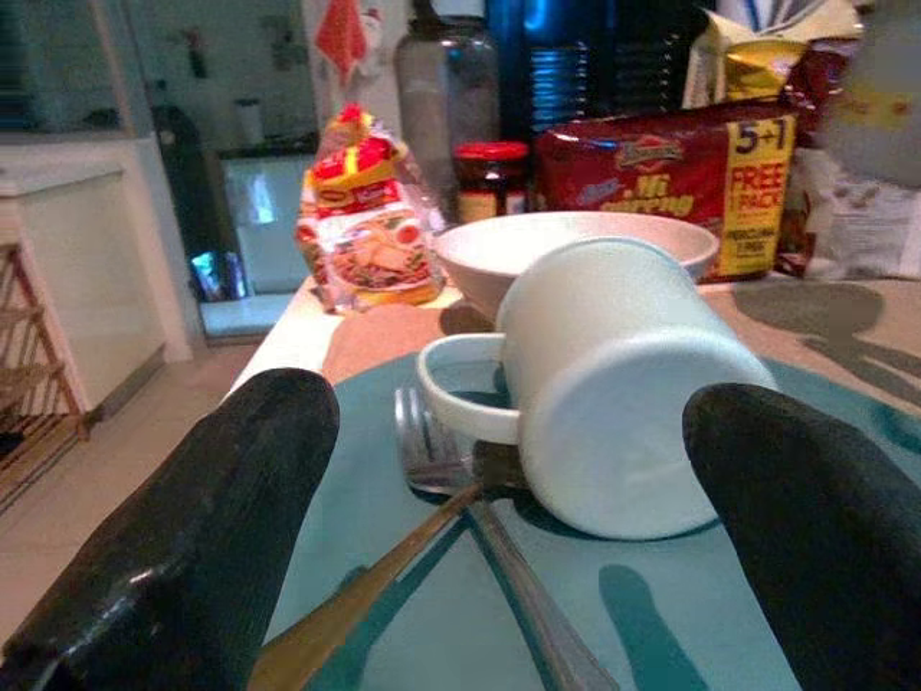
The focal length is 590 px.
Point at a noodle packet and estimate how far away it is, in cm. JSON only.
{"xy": [363, 231], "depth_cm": 41.5}
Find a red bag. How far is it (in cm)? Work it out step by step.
Location: (664, 160)
Endpoints: (539, 199), (786, 188)
Apparent size = √((786 - 539)² + (199 - 188)²) = 247 px
Real size ≈ 17.9 cm
Depth = focal length · real size / apparent size = 590 · 17.9 / 247 = 42.8 cm
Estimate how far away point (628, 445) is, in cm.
16.7
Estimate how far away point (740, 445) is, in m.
0.088
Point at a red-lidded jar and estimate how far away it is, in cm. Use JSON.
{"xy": [491, 176], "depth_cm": 46.4}
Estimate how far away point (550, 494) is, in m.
0.176
